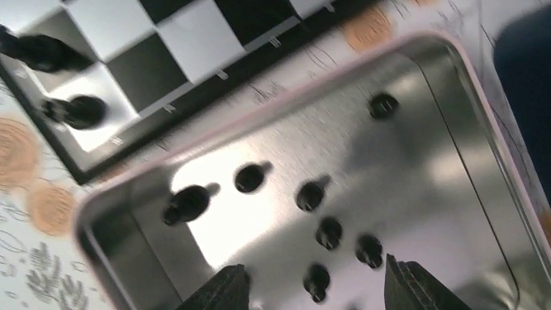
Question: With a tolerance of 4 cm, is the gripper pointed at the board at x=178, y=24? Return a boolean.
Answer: false

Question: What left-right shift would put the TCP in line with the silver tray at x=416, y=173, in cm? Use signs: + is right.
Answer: 5.3

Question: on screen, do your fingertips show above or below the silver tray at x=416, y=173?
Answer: below

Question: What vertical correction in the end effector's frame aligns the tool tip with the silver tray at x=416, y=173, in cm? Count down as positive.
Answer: 2.5

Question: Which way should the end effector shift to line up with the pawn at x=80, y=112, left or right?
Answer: left

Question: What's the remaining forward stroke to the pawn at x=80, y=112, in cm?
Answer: 8.6

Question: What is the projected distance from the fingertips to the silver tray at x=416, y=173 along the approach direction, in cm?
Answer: 11.2

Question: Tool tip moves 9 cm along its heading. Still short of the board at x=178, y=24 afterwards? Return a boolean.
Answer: true

